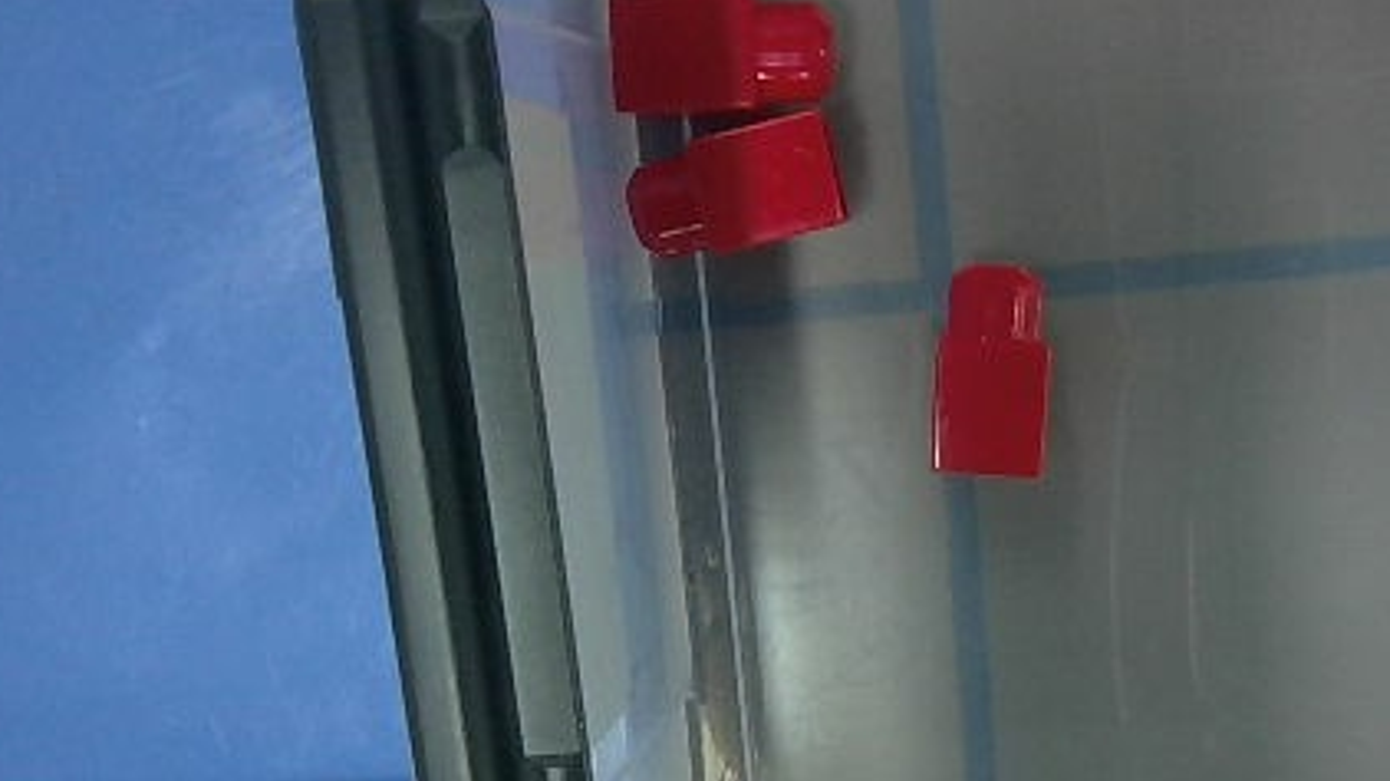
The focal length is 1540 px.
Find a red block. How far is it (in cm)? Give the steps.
Location: (989, 357)
Edges: (986, 472), (999, 265)
Size in the image = √((999 − 986)² + (472 − 265)²) = 207 px
True size ≈ 5.9 cm
Distance from the camera = focal length × true size / size in the image = 1540 × 5.9 / 207 = 43.9 cm
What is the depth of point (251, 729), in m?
0.49
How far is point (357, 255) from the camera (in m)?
0.28
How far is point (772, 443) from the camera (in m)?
0.47
